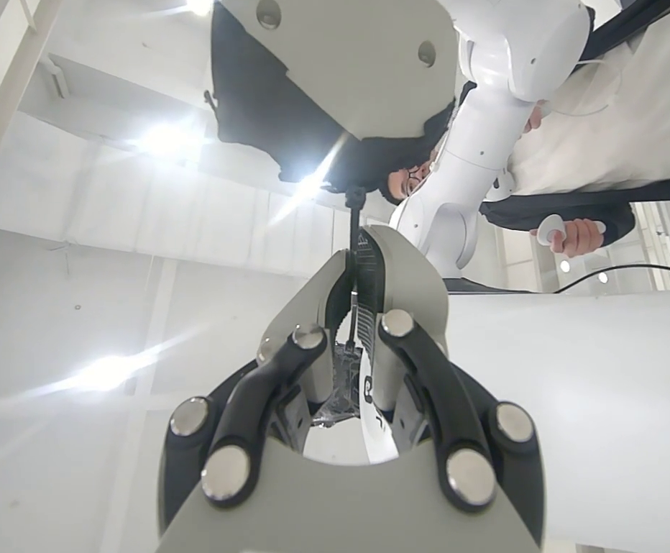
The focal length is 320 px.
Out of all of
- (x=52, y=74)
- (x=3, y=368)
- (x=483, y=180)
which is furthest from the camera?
(x=52, y=74)

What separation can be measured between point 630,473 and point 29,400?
5.08 metres

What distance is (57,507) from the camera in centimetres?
367.8

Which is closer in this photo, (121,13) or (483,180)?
(483,180)

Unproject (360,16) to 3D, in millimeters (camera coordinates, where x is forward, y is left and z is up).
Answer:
(67, -6, 59)

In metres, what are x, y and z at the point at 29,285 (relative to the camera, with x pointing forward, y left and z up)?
(4.026, 3.598, -0.075)

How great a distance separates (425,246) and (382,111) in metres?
0.43

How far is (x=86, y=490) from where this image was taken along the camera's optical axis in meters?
3.83

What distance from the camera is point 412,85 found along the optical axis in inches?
2.91

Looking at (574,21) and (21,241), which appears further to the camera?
(21,241)

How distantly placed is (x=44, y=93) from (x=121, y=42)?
1.24 meters

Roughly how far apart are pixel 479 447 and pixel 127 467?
5075 millimetres

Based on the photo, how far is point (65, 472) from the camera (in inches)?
148.42

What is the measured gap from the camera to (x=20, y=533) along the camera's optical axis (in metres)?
3.50

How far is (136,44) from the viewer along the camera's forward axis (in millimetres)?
4456

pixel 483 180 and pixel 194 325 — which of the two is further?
pixel 194 325

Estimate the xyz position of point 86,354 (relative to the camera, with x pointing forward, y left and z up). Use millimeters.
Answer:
(4122, 2958, -893)

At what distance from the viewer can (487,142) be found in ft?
1.29

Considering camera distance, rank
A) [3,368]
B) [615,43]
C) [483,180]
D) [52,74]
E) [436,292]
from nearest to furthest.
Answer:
[436,292] → [483,180] → [615,43] → [3,368] → [52,74]

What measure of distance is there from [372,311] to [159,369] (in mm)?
5001

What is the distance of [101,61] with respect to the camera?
4.34m

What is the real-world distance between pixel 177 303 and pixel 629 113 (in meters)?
5.07

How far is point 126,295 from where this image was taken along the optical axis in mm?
4486
